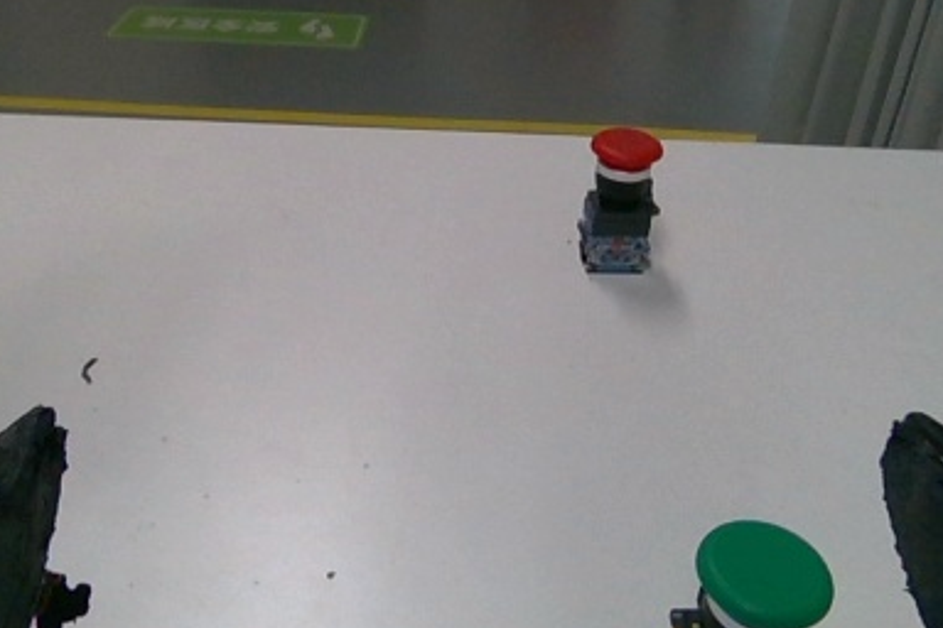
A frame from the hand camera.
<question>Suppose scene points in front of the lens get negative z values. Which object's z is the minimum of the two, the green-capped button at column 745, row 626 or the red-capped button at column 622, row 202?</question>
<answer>the red-capped button</answer>
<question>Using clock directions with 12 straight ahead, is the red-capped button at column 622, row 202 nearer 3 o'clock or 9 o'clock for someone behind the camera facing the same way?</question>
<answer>3 o'clock</answer>
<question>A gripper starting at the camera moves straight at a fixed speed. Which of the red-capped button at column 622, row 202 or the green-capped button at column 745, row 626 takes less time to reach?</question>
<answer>the green-capped button</answer>
